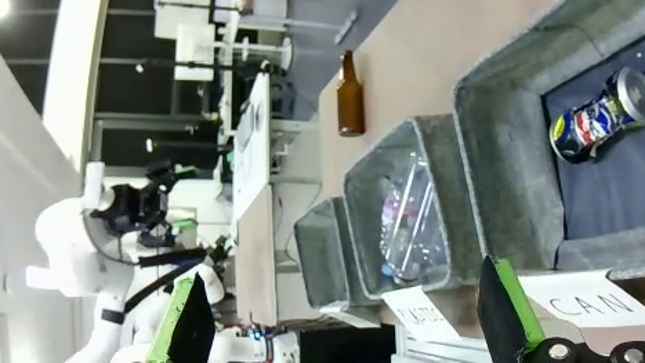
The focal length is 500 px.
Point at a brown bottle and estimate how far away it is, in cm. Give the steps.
Position in the image: (351, 118)
Endpoints: (346, 51), (352, 135)
Apparent size = sqrt((352 - 346)^2 + (135 - 51)^2) = 84 px
Actual size: about 19.1 cm
Depth = focal length * actual size / apparent size = 500 * 19.1 / 84 = 113.7 cm
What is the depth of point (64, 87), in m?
4.75
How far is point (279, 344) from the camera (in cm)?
207.0
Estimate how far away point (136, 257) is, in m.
0.83
